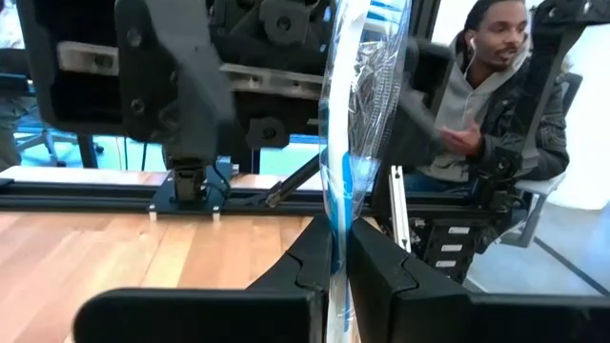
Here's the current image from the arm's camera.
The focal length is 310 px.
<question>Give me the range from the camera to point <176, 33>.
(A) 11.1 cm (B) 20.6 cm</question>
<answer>A</answer>
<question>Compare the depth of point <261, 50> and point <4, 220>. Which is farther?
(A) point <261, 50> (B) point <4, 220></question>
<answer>B</answer>
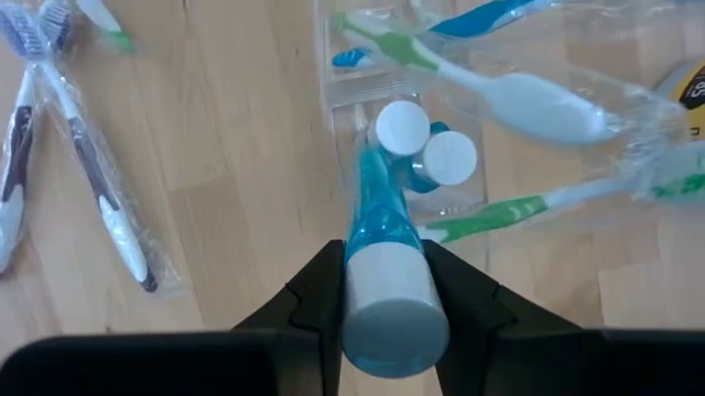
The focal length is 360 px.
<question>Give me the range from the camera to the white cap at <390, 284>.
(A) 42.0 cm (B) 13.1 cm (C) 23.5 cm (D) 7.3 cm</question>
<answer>D</answer>
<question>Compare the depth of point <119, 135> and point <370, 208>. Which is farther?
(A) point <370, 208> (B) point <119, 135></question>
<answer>B</answer>
